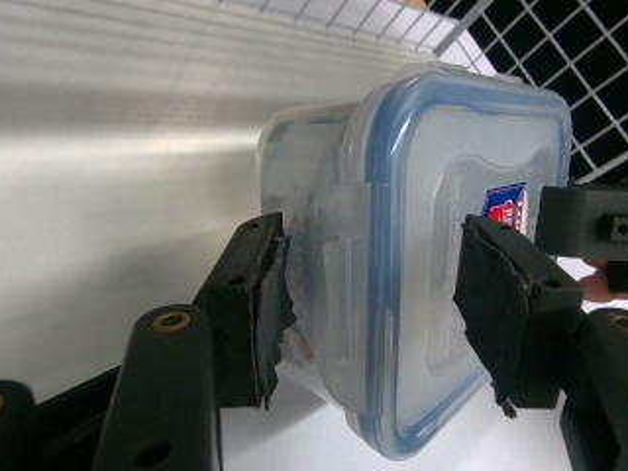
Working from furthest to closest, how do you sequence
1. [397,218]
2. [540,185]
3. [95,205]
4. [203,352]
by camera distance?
[540,185] > [95,205] > [397,218] > [203,352]

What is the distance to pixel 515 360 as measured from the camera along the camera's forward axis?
0.074 metres

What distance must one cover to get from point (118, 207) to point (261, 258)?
0.070 metres

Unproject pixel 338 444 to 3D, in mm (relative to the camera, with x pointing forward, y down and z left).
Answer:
(151, 74, -9)

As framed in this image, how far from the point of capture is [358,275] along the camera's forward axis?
88 millimetres

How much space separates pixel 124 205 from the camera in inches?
5.30

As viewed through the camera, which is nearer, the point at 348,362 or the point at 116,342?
the point at 348,362

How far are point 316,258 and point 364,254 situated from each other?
1.5cm

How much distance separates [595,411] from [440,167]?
0.056 m

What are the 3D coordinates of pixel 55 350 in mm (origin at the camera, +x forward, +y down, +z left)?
(107, 28, 63)

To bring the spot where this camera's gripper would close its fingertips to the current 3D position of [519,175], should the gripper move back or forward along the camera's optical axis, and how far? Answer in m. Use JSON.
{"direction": "forward", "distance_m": 0.031}

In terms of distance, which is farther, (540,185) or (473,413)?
(473,413)

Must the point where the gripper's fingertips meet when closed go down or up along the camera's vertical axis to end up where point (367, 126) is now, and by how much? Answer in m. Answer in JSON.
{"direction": "up", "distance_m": 0.029}

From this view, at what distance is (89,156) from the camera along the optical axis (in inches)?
5.34

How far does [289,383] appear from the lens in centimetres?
15.2

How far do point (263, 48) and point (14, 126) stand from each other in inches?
4.96

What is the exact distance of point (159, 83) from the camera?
16.6 cm

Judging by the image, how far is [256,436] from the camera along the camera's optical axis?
0.448ft

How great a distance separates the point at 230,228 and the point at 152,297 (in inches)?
1.49

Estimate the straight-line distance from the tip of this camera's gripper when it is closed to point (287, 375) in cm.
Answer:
6.0

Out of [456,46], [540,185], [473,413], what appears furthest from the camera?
[456,46]

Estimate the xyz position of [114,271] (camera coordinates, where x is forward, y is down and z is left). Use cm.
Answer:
(12.3, 1.0, 5.6)

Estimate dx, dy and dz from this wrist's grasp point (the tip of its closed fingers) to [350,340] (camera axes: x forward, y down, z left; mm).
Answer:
(-21, 15, 7)

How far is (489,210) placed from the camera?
12.7cm

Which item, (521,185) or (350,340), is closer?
(350,340)

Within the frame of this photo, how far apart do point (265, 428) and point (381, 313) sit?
7.6 cm

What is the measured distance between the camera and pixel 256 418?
0.139 m
